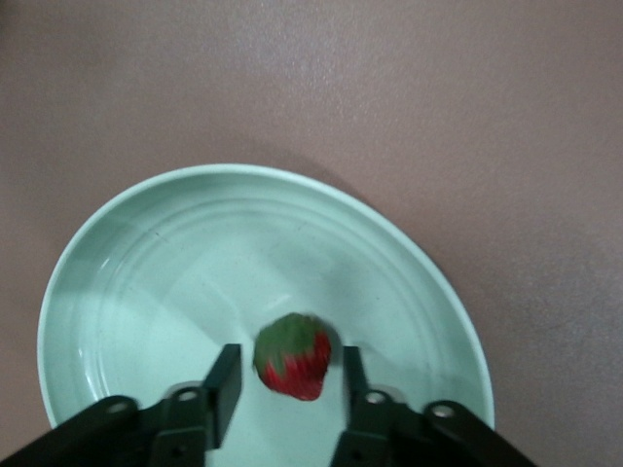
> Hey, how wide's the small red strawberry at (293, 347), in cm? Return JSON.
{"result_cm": 3.1}
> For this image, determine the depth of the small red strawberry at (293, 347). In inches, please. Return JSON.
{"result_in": 5.9}
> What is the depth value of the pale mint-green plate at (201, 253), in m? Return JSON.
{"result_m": 0.172}
